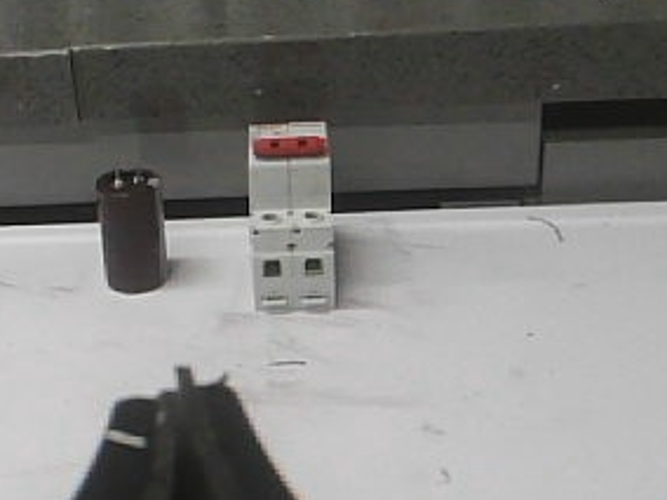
- d(the spot at <416, 120>, the spot at <5, 24>) (centimetres): 21.9
- the spot at <635, 247> distance to camera (centimetres): 55.9
- spatial distance the spot at <635, 247> to the spot at <593, 125> (centimetres): 6.5
- the spot at <285, 151> camera range (centimetres): 49.1
- dist the spot at <285, 151> to the spot at <83, 1> (centimetres): 20.1
